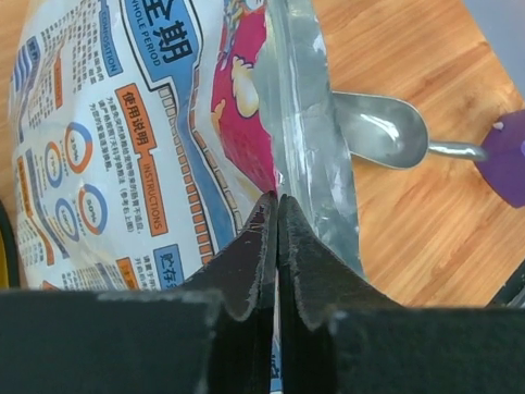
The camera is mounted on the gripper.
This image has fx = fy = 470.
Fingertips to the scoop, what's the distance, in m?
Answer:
approximately 0.419 m
